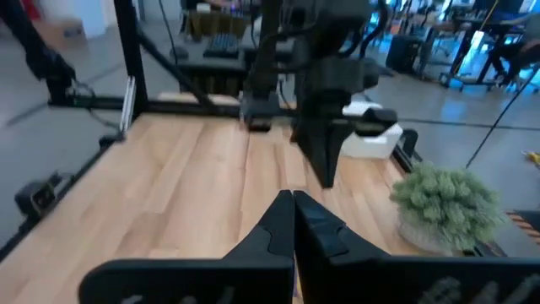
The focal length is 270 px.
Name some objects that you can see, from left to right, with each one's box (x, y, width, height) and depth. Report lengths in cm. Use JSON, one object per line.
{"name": "cardboard box", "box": [32, 19, 54, 30], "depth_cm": 414.1}
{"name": "black desk", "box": [177, 37, 72, 59], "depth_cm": 115.1}
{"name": "cardboard box", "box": [186, 11, 64, 28], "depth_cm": 179.1}
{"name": "black keyboard", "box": [203, 34, 36, 24], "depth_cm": 131.3}
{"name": "black computer tower", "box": [386, 35, 37, 38], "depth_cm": 479.2}
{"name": "green potted plant", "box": [391, 163, 114, 92], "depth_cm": 40.5}
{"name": "black office chair", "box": [433, 31, 26, 26], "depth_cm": 458.2}
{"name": "black desk", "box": [439, 19, 75, 71], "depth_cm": 410.7}

